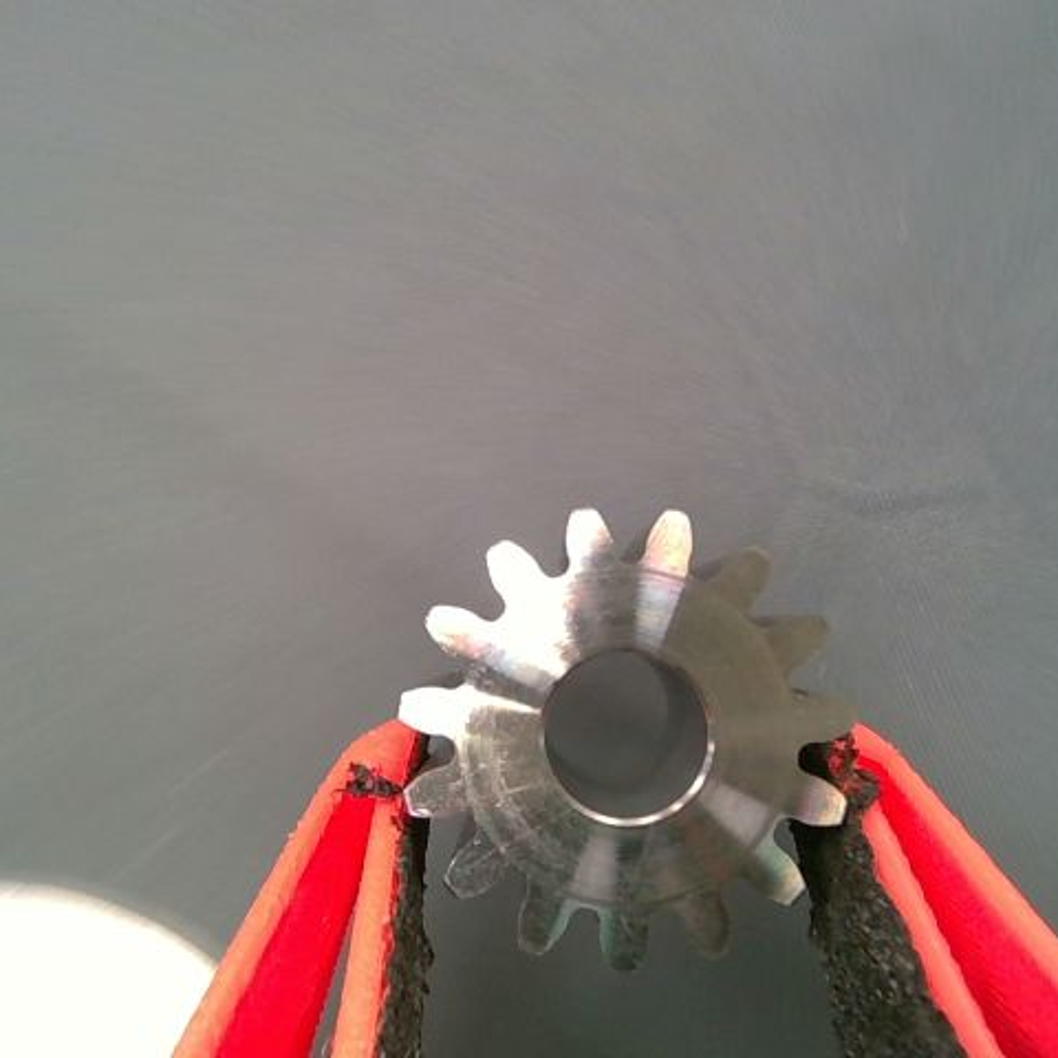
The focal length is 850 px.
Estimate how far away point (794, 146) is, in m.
0.158
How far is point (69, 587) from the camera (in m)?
0.144
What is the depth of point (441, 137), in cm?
15.4
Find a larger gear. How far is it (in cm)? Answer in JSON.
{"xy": [671, 858], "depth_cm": 7.4}
